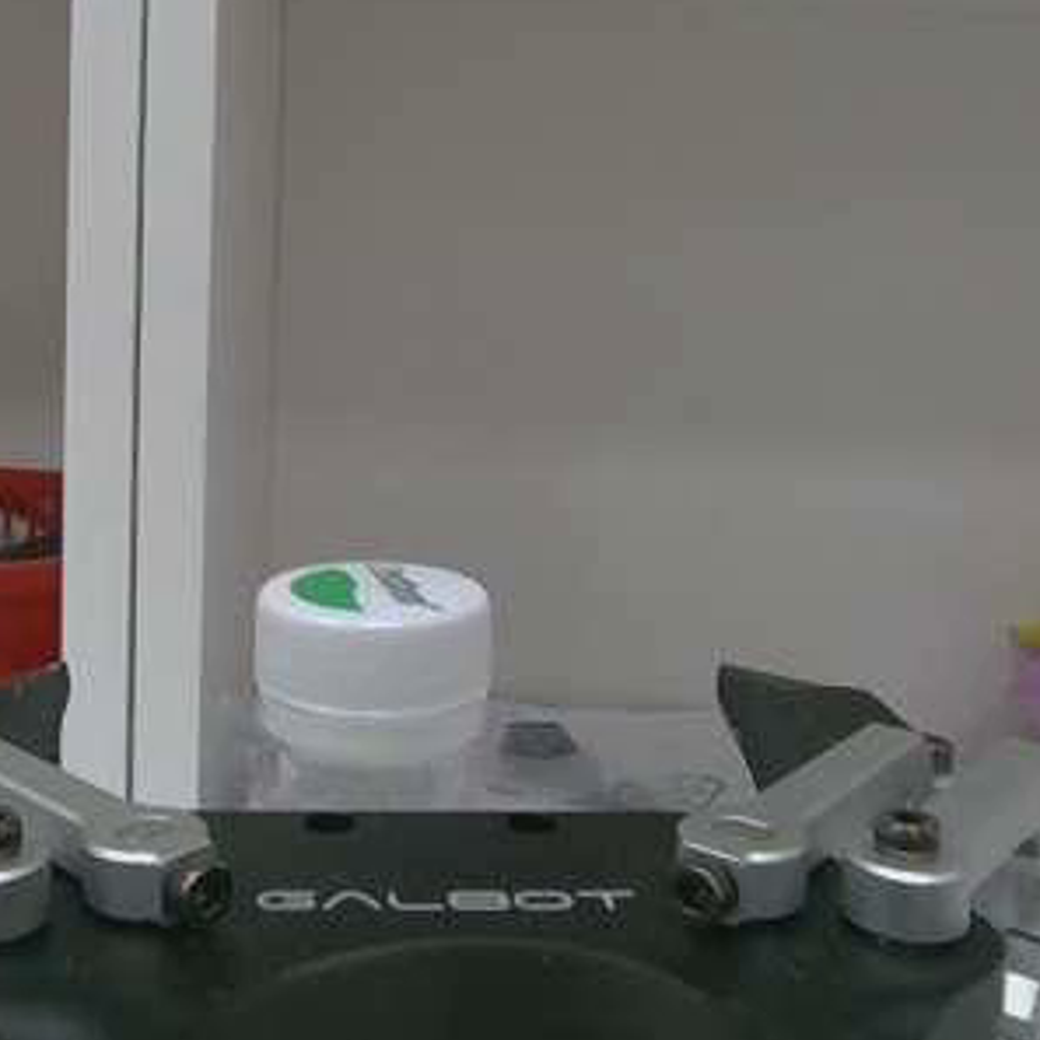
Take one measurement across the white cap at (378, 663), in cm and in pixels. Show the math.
Actual span ≈ 3.3 cm
Edges: (257, 663), (491, 663)
Span in the image = 491 - 257 = 234 px
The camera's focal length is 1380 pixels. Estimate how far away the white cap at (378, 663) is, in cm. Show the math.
Distance = focal length · actual span / span in the image = 1380 · 3.3 / 234 = 19.5 cm
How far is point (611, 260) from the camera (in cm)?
59.1
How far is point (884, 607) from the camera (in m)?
0.604
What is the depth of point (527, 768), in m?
0.498
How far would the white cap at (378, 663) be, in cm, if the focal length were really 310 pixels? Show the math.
Distance = focal length · actual span / span in the image = 310 · 3.3 / 234 = 4.4 cm
